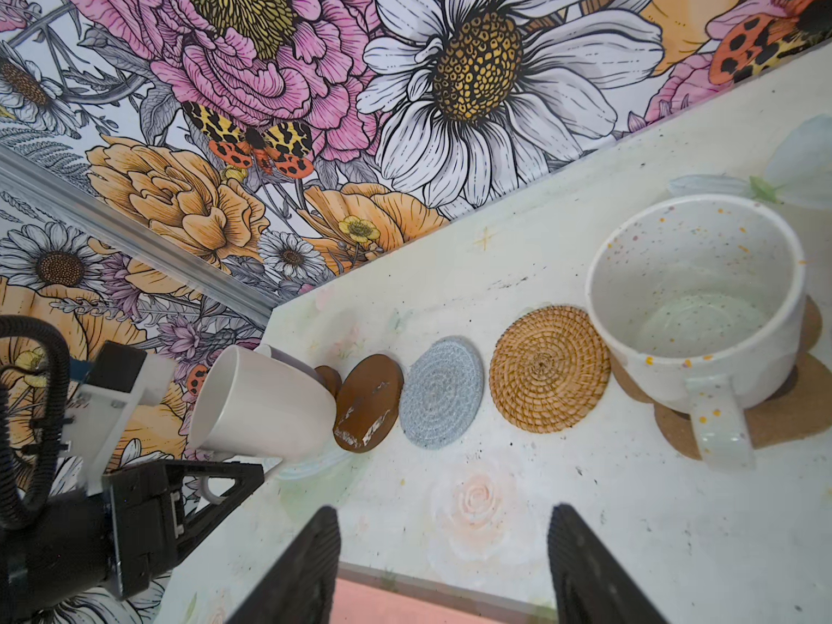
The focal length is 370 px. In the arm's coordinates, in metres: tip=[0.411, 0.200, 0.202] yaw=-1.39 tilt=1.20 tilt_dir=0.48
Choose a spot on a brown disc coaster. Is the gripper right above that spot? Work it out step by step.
Brown disc coaster: at (368, 395)
Where the gripper would land: (637, 566)
Error right in the image ≈ -0.243 m
Error up in the image ≈ 0.167 m
Image right, in the arm's axes = (cos(yaw), sin(yaw)) = (cos(-1.39), sin(-1.39)) = (0.180, -0.984)
Image up, in the arm's axes = (-sin(yaw), cos(yaw)) = (0.984, 0.180)
Move = error right × image right + error up × image up = -0.243 × (0.180, -0.984) + 0.167 × (0.984, 0.180) = (0.121, 0.269) m
New position = tip + move = (0.411, 0.200) + (0.121, 0.269) = (0.532, 0.469) m
Distance to move = √(0.121² + 0.269²) = 0.295 m
Lined up (within 0.02 m)? 0.295 ≥ 0.02, so no
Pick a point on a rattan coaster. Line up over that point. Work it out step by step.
Rattan coaster: at (549, 366)
Where the gripper would land: (637, 566)
Error right in the image ≈ -0.028 m
Error up in the image ≈ 0.133 m
Image right, in the arm's axes = (cos(yaw), sin(yaw)) = (cos(-1.39), sin(-1.39)) = (0.180, -0.984)
Image up, in the arm's axes = (-sin(yaw), cos(yaw)) = (0.984, 0.180)
Move = error right × image right + error up × image up = -0.028 × (0.180, -0.984) + 0.133 × (0.984, 0.180) = (0.126, 0.051) m
New position = tip + move = (0.411, 0.200) + (0.126, 0.051) = (0.537, 0.251) m
Distance to move = √(0.126² + 0.051²) = 0.136 m
Lined up before moving (within 0.02 m)? 0.136 ≥ 0.02, so no
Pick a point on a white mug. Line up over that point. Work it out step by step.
White mug: at (266, 411)
Where the gripper would land: (637, 566)
Error right in the image ≈ -0.213 m
Error up in the image ≈ 0.100 m
Image right, in the arm's axes = (cos(yaw), sin(yaw)) = (cos(-1.39), sin(-1.39)) = (0.180, -0.984)
Image up, in the arm's axes = (-sin(yaw), cos(yaw)) = (0.984, 0.180)
Move = error right × image right + error up × image up = -0.213 × (0.180, -0.984) + 0.100 × (0.984, 0.180) = (0.060, 0.228) m
New position = tip + move = (0.411, 0.200) + (0.060, 0.228) = (0.471, 0.428) m
Distance to move = √(0.060² + 0.228²) = 0.236 m
Lined up before moving (within 0.02 m)? 0.236 ≥ 0.02, so no
